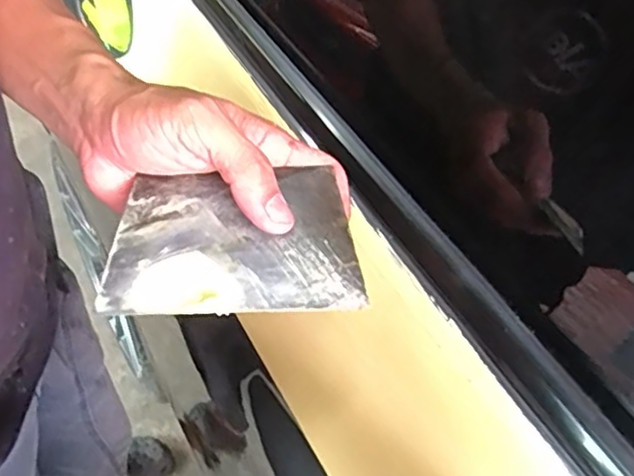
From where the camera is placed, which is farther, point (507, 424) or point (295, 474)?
point (295, 474)

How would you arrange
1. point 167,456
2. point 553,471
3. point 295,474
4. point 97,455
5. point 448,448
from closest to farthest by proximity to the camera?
point 553,471, point 448,448, point 295,474, point 97,455, point 167,456

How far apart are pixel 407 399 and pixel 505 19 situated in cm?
103.8

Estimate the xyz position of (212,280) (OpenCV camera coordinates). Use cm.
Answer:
(-4.8, 2.0, 29.0)

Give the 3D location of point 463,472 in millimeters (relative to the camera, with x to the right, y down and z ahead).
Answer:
(76, 122, 324)

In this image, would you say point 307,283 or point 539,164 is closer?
point 307,283

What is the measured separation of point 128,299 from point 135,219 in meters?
0.046

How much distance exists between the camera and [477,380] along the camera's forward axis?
0.317m

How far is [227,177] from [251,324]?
0.653 feet

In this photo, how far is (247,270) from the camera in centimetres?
29.3

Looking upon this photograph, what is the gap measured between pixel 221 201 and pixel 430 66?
0.272 metres

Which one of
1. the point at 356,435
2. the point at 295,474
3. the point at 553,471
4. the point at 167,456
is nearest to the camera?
the point at 553,471

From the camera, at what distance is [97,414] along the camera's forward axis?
0.739 meters

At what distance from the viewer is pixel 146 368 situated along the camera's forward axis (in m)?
1.103

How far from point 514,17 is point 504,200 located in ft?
2.980

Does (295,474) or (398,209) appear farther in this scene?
(295,474)

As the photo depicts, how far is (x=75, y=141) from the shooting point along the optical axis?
337 millimetres

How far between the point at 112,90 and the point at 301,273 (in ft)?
0.437

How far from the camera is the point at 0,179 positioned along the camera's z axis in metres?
0.343

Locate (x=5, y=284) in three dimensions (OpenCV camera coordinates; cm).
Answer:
(-18.2, 2.7, 36.7)

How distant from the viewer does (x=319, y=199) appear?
0.319 meters

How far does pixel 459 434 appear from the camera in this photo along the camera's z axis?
1.071 ft

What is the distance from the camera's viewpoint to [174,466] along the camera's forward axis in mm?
1266
